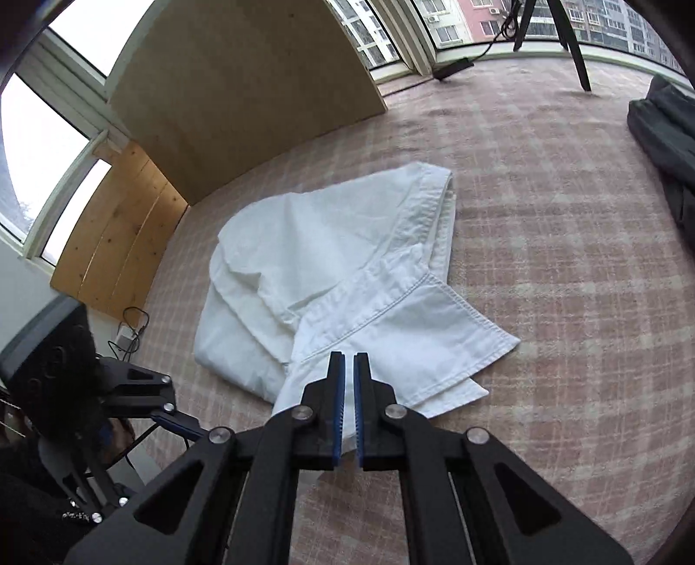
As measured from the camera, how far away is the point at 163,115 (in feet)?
1.255

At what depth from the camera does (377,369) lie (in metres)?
0.146

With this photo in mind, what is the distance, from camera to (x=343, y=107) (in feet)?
1.103

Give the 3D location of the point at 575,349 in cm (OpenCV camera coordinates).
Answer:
(13.2, 3.5, 11.2)

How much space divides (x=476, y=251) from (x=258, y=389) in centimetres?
19.9

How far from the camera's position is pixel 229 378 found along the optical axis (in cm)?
22.0

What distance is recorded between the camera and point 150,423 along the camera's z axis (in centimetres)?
30.5

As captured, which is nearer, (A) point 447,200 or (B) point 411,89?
(A) point 447,200

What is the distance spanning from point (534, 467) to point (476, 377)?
0.226 feet

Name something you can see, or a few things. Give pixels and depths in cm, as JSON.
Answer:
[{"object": "plaid-covered table", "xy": [564, 304], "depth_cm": 12.5}, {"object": "white garment", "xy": [348, 265], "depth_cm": 18.8}]

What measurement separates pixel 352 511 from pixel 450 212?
0.229 meters

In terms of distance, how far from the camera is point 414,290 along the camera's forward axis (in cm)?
15.6

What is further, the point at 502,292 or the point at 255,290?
the point at 255,290

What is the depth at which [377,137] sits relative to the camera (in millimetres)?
295

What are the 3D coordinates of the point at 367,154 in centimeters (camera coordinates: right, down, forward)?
(2.1, -15.8, 28.6)

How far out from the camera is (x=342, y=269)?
0.188 m

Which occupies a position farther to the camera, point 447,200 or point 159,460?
point 159,460

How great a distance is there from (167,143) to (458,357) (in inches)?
27.35
